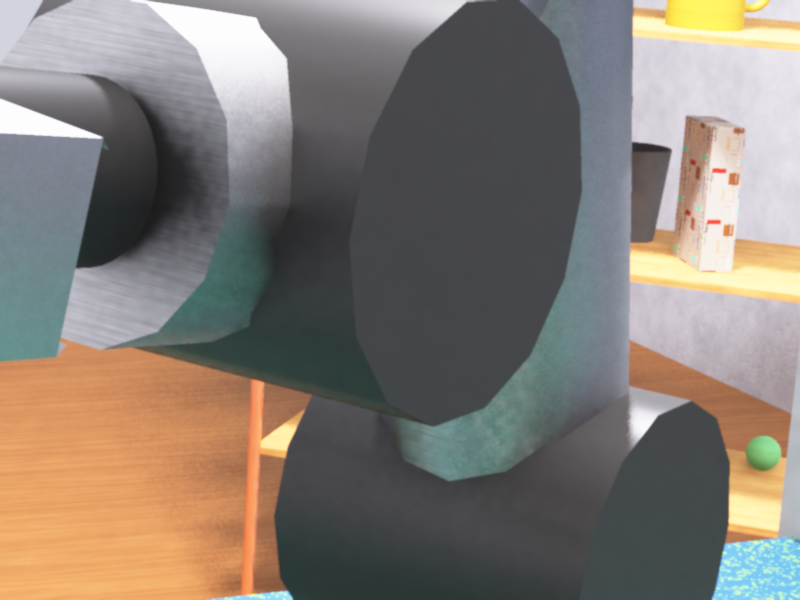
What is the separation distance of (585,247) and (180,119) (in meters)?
0.180

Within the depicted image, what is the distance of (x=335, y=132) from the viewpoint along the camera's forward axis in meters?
0.423

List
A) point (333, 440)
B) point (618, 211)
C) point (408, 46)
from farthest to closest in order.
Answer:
point (333, 440)
point (618, 211)
point (408, 46)

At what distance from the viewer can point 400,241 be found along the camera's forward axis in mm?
436

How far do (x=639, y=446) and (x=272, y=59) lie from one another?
0.648ft

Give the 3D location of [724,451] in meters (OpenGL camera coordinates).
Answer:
(0.105, -0.049, -0.631)

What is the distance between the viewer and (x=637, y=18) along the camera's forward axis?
7.357 feet

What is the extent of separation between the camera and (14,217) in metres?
0.337

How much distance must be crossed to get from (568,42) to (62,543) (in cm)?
233.9

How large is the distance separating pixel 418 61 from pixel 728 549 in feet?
1.819

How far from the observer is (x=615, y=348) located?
0.589 m

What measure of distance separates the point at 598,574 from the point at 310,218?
191mm

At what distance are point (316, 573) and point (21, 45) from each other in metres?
0.235

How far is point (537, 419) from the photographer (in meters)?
0.578

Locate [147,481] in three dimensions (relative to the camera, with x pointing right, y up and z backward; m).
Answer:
(-0.396, -0.284, -3.060)

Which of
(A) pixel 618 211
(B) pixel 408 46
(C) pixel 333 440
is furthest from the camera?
(C) pixel 333 440

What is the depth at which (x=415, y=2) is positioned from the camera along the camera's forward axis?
1.458ft

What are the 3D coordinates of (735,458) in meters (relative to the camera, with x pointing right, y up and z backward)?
(0.419, -0.198, -2.441)

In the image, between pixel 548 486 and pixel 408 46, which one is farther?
pixel 548 486

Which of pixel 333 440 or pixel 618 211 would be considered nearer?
pixel 618 211

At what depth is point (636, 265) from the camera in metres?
2.224

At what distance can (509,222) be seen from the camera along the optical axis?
1.556 ft
